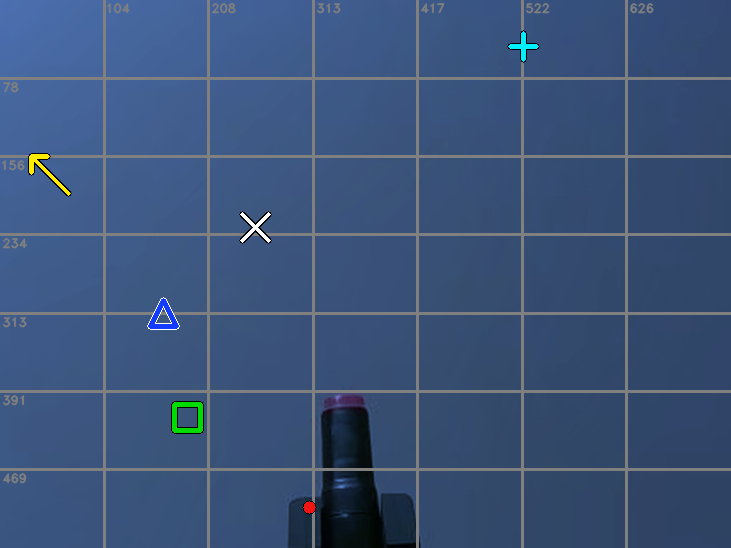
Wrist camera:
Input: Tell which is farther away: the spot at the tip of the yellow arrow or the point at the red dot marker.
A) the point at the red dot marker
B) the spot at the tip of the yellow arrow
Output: B
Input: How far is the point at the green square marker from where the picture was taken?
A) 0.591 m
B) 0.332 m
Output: B
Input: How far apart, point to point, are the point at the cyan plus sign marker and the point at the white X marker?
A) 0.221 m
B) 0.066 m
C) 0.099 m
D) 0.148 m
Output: D
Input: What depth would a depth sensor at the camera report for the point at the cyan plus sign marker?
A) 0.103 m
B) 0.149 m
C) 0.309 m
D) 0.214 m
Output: C
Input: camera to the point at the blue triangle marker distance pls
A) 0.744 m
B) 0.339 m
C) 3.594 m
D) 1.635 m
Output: B
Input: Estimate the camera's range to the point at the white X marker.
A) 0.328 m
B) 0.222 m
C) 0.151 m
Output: A
